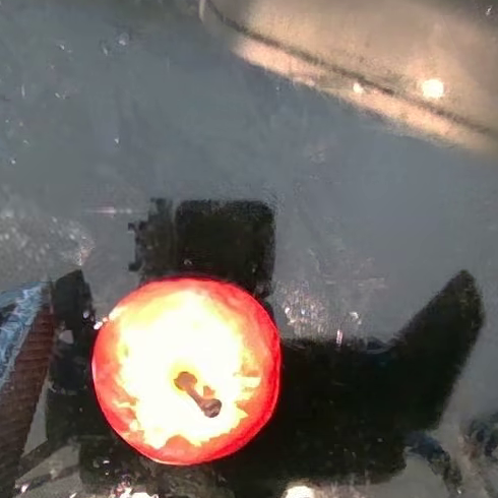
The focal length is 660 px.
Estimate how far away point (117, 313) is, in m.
0.12
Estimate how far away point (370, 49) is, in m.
0.14
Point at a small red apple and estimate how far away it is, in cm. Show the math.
Position in the image: (187, 344)
Endpoints: (92, 371), (278, 371)
Span in pixels = 278 - 92 = 186 px
Physical span ≈ 3.2 cm
Distance from the camera = focal length × physical span / span in pixels = 660 × 3.2 / 186 = 11.4 cm
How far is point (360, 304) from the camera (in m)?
0.14
